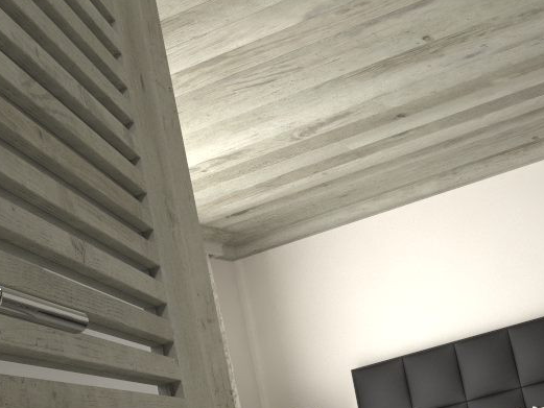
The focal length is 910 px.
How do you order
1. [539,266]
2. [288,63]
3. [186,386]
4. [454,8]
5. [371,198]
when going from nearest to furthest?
[186,386] < [454,8] < [288,63] < [539,266] < [371,198]

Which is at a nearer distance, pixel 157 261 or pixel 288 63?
pixel 157 261

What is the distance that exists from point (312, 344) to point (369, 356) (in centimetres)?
47

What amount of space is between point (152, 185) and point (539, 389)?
4690 millimetres

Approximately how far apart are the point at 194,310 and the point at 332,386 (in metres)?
5.09

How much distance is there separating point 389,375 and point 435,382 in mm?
357

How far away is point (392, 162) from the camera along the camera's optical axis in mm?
5900

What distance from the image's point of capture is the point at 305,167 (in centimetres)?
569

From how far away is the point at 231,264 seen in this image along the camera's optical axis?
23.8 ft

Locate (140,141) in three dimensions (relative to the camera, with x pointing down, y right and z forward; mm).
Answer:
(-108, -224, 1690)

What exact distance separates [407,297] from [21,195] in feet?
18.1

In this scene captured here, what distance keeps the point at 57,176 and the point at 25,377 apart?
1.23ft

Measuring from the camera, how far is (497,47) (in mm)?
4420

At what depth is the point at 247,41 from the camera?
3953mm

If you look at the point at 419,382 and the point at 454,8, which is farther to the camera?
the point at 419,382

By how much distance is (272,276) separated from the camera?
7.08 metres

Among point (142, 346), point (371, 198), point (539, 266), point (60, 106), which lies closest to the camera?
point (60, 106)

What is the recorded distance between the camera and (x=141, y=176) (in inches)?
64.4

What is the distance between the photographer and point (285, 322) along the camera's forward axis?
22.9 ft

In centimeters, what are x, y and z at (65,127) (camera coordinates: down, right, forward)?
(-10, -27, 132)

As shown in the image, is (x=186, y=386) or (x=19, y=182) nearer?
(x=19, y=182)

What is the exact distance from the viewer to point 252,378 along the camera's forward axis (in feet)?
22.9

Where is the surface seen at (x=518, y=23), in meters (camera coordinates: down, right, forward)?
(-0.85, 1.15, 4.19)
